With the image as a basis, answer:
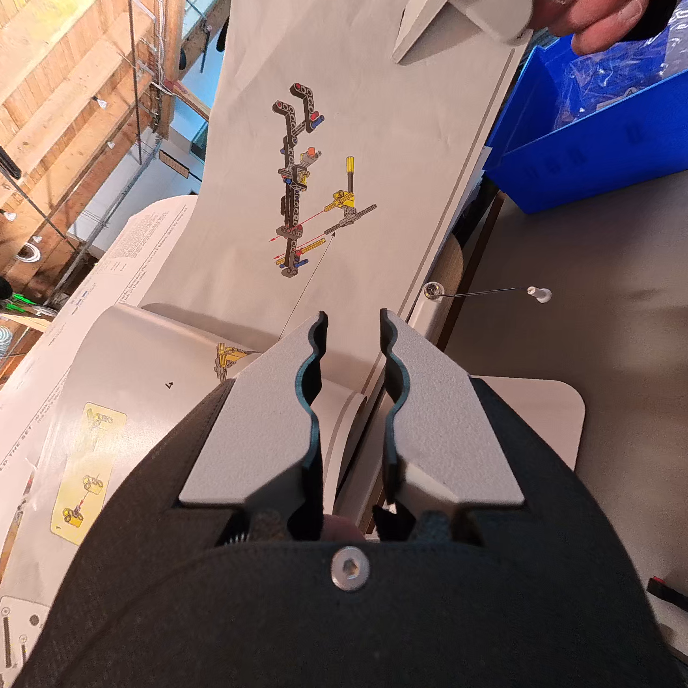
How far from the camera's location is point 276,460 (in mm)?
70

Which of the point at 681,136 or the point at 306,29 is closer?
the point at 306,29

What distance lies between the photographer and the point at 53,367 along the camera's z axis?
0.269 metres

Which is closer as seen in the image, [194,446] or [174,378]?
[194,446]

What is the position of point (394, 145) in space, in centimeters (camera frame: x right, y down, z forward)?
(3.4, -13.3, 21.4)

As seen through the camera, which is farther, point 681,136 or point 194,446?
point 681,136

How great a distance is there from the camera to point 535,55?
1.369 feet

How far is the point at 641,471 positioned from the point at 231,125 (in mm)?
383

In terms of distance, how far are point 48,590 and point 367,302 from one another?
251 millimetres

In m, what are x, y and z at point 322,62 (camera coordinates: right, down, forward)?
(-0.014, -0.185, 0.213)

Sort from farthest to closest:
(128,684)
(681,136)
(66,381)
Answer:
1. (681,136)
2. (66,381)
3. (128,684)

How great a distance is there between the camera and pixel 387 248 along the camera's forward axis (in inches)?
8.60

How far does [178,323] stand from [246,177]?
119 mm

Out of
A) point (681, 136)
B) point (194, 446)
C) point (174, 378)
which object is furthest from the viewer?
point (681, 136)

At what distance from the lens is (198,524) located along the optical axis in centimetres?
5.9

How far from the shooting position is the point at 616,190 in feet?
1.111

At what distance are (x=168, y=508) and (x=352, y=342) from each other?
0.154m

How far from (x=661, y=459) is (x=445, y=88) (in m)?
0.286

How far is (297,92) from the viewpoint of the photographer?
8.71 inches

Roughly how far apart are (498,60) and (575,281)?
224mm

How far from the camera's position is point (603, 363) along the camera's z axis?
26.7 cm

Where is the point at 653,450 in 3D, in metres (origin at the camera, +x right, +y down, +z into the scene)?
(0.218, 0.075, 0.216)

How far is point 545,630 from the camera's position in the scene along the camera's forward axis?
0.136 feet
